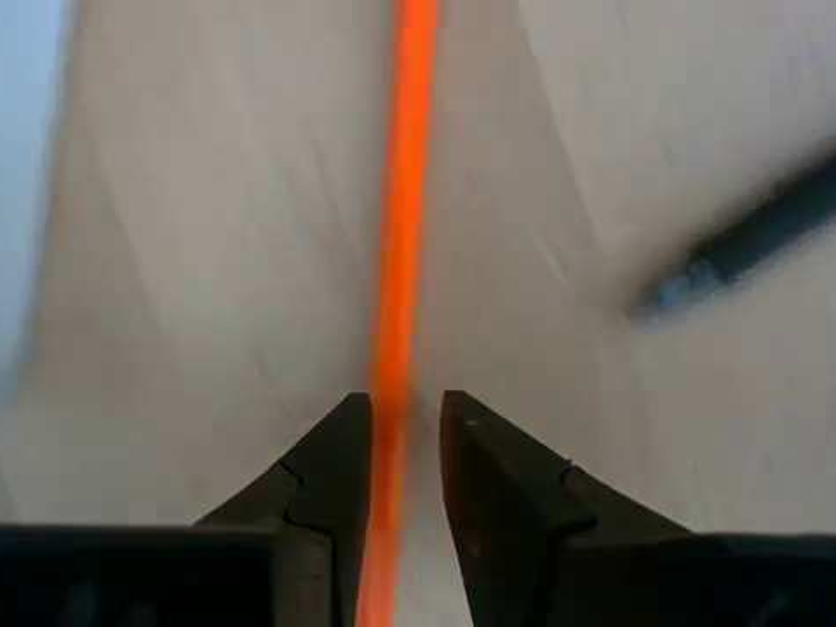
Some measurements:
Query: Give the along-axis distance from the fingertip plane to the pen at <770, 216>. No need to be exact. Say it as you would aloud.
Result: Five millimetres
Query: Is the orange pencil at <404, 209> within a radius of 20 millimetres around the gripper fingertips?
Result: No
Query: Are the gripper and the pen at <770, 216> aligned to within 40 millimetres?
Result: No
